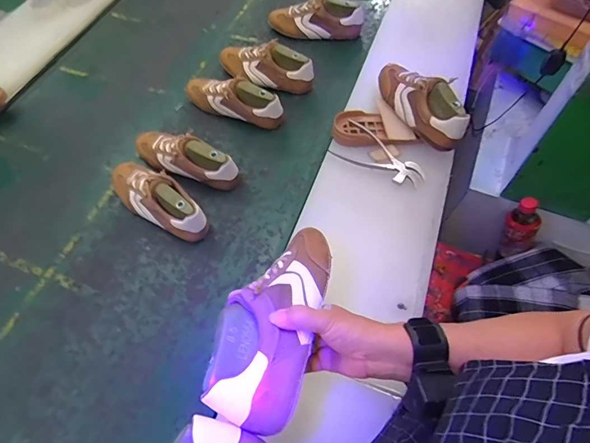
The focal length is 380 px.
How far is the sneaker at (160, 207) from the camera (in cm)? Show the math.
Edge pixels: (111, 174), (209, 226)
Real size across the view ~ 22.7 cm
Apparent size = sqrt((209 - 111)**2 + (226 - 174)**2) = 111 px
Depth = focal length * real size / apparent size = 380 * 22.7 / 111 = 77.7 cm
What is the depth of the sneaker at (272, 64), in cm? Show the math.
Edge pixels: (220, 52), (314, 75)
Real size across the view ~ 24.7 cm
Apparent size = sqrt((314 - 220)**2 + (75 - 52)**2) = 97 px
Depth = focal length * real size / apparent size = 380 * 24.7 / 97 = 96.8 cm
